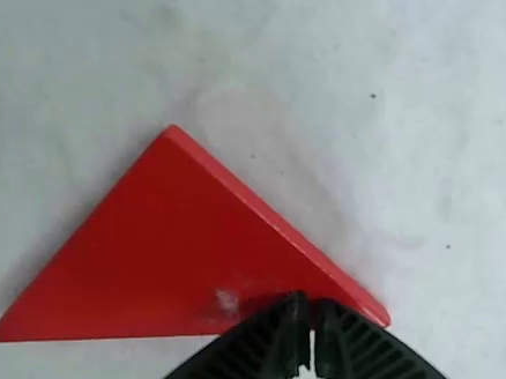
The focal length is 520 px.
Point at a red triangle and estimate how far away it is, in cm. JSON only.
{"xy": [171, 253], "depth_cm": 12.0}
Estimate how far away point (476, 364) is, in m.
0.137
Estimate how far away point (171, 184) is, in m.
0.114
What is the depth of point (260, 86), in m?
0.115
